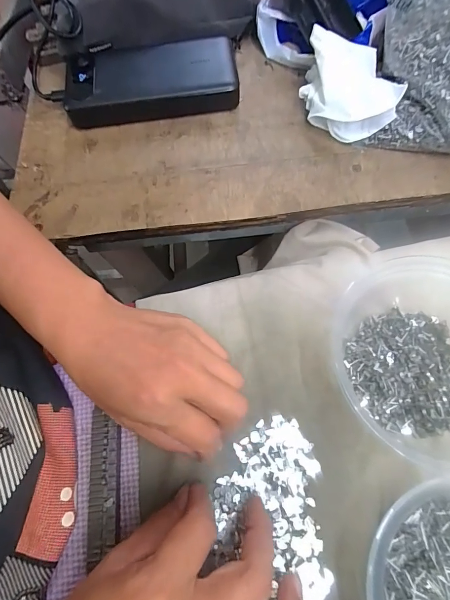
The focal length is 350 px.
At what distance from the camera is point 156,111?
1.061ft

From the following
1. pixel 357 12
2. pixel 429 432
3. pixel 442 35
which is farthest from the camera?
pixel 357 12

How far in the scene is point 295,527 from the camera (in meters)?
0.222

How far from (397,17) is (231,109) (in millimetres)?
147

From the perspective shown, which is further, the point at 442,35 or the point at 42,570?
the point at 442,35

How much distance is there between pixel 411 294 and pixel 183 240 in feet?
0.685

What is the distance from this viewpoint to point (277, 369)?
26.4 centimetres

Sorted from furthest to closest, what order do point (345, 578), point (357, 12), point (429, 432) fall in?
point (357, 12)
point (429, 432)
point (345, 578)

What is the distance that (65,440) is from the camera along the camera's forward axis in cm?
24.2

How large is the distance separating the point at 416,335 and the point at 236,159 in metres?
0.204

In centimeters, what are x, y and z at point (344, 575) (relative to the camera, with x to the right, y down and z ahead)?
(7.3, 16.8, 21.6)

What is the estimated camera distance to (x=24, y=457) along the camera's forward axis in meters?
0.222

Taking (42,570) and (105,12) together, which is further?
(105,12)

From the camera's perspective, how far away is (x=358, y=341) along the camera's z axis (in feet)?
0.875

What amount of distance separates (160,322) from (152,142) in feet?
0.618

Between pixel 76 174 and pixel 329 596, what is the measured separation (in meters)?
0.363

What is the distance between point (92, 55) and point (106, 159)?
108mm

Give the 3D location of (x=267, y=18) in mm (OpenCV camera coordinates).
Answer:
(40, -266, 334)

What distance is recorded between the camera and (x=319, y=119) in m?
0.299

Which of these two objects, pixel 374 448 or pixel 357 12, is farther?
pixel 357 12

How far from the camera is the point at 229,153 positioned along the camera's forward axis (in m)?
0.311

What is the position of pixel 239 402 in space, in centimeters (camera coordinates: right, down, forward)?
(0.8, 6.0, 20.6)

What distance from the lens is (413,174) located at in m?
0.295
